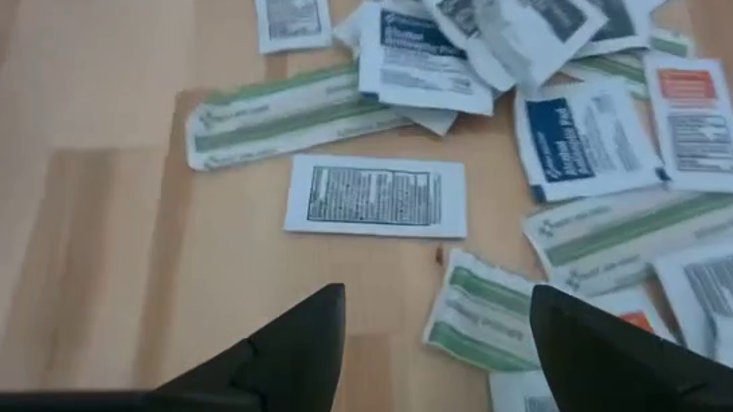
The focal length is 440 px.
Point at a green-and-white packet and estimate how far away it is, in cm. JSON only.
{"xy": [479, 328], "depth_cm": 14.0}
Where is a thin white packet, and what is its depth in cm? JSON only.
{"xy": [294, 22], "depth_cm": 18.7}
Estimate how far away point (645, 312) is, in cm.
14.1
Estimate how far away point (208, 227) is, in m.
0.154
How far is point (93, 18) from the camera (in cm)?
19.1
